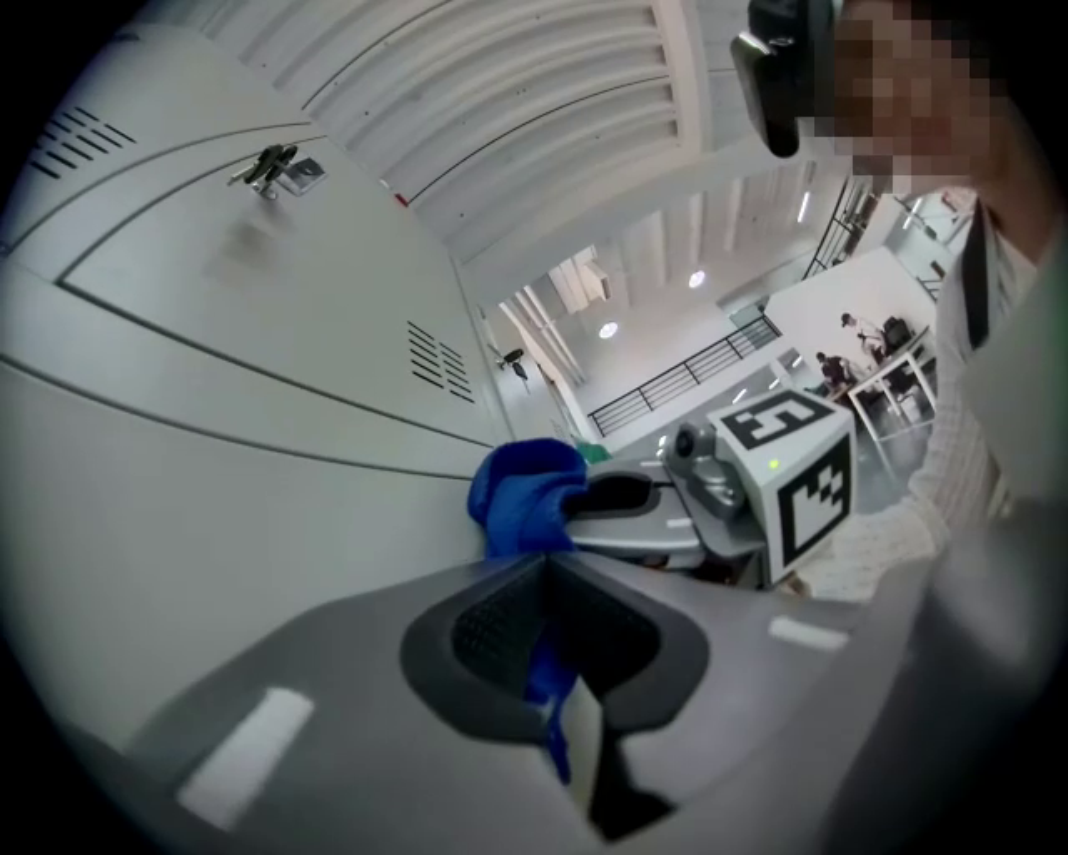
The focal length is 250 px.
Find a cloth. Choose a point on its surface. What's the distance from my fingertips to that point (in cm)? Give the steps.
Where the fingertips would meet: at (555, 542), depth ≈ 11.0 cm
Cloth: at (521, 488), depth ≈ 12.0 cm
Ahead = object depth − fingertip depth = 12.0 − 11.0 = 1.0 cm
Right of the fingertips ≈ -1.6 cm
Down from the fingertips ≈ -2.3 cm
Distance = √(ahead² + right² + down²) = √(1.0² + (-1.6)² + (-2.3)²) = 3.0 cm
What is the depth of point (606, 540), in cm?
11.2
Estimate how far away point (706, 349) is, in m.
5.145
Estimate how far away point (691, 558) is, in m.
0.103
